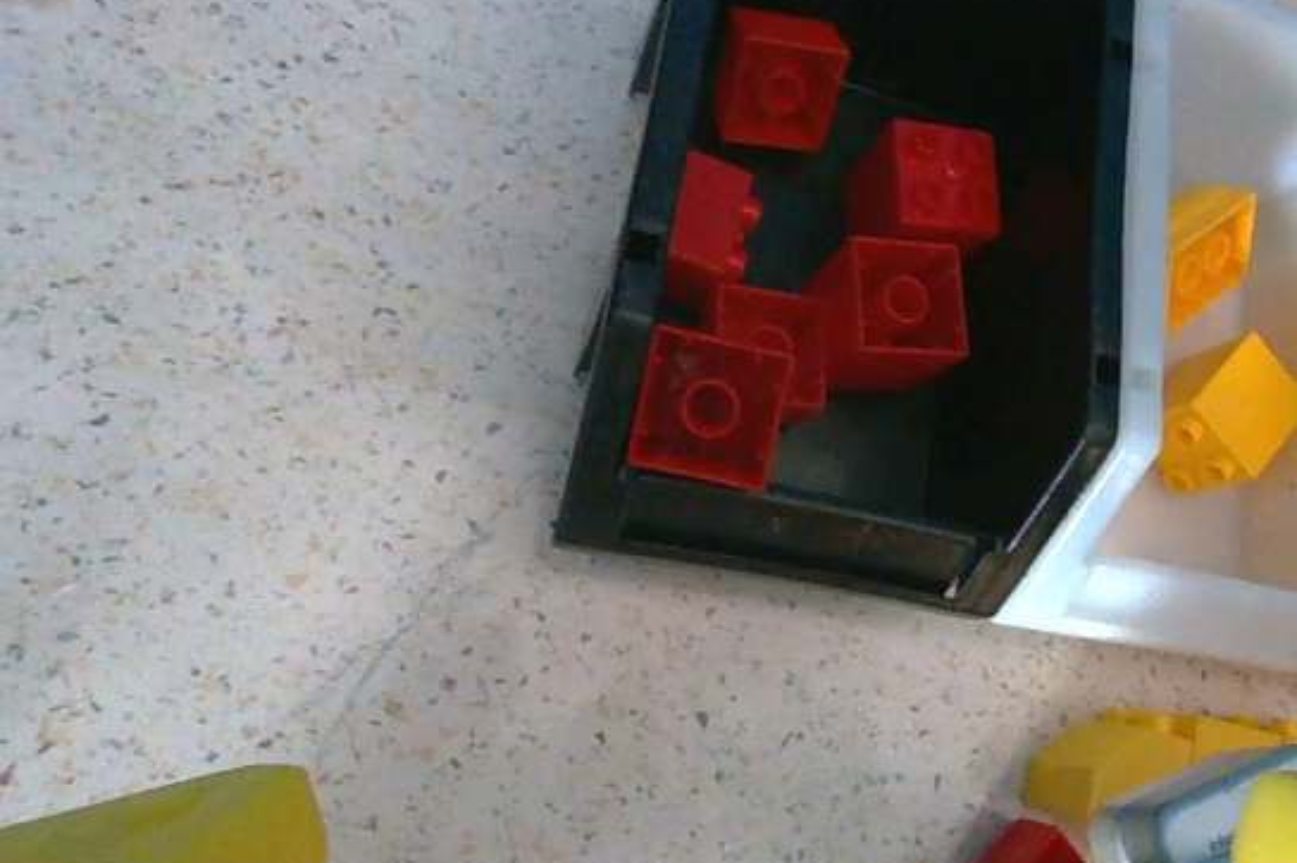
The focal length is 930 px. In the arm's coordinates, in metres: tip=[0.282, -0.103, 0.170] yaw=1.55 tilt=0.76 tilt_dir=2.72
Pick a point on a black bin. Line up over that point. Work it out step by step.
Black bin: at (790, 532)
Where the gripper would land: (564, 730)
Offset right in the picture ≈ 0.047 m
Offset up in the picture ≈ 0.049 m
Picture right, in the arm's axes = (cos(yaw), sin(yaw)) = (cos(1.55), sin(1.55)) = (0.021, 1.000)
Picture up, in the arm's axes = (-sin(yaw), cos(yaw)) = (-1.000, 0.021)
Move = offset right × picture right + offset up × picture up = 0.047 × (0.021, 1.000) + 0.049 × (-1.000, 0.021) = (-0.048, 0.048) m
Target = tip + move = (0.282, -0.103) + (-0.048, 0.048) = (0.234, -0.055) m
Length of the move = √((-0.048)² + 0.048²) = 0.068 m
Lined up already (within 0.02 m)? 0.068 ≥ 0.02, so no
